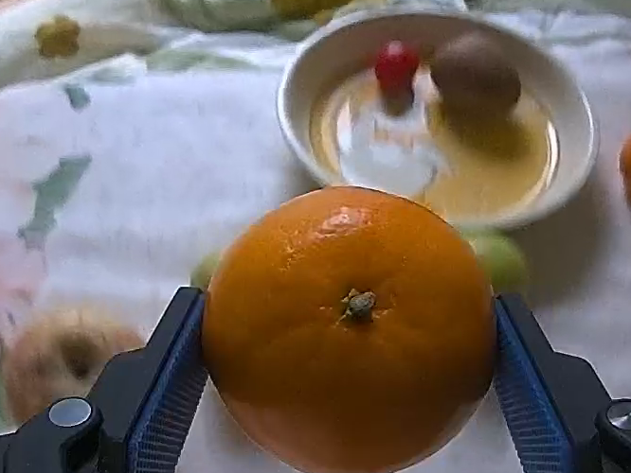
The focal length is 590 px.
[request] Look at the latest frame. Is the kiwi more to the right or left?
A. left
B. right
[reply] B. right
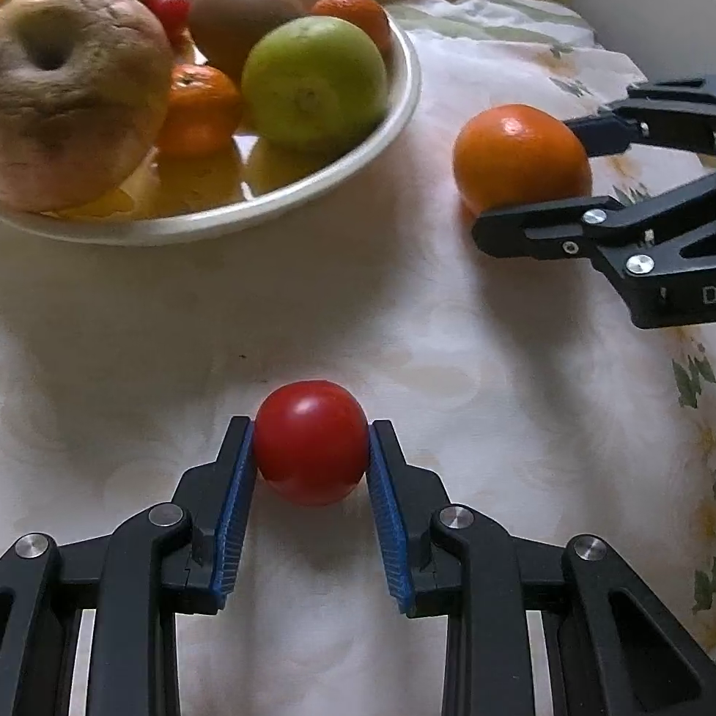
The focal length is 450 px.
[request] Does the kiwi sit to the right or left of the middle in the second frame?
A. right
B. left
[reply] B. left
